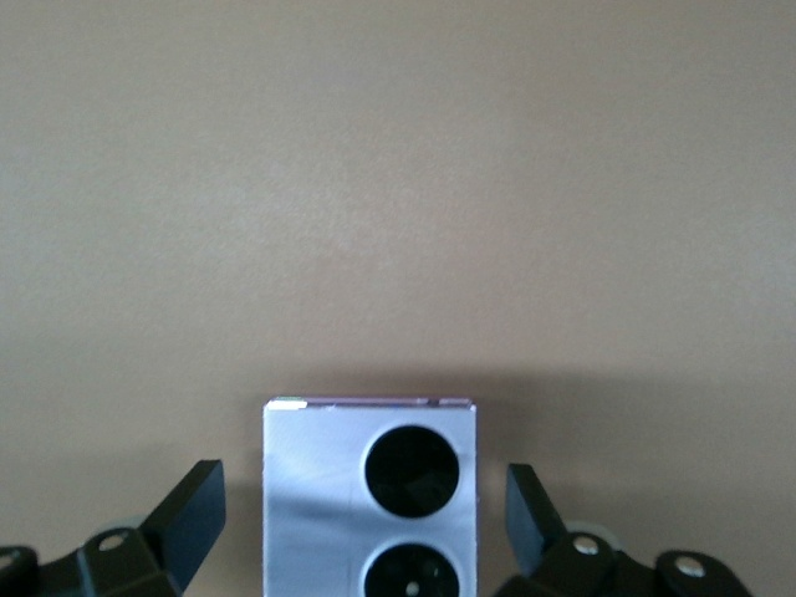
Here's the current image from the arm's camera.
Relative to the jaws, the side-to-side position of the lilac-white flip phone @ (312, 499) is 17 millimetres left.
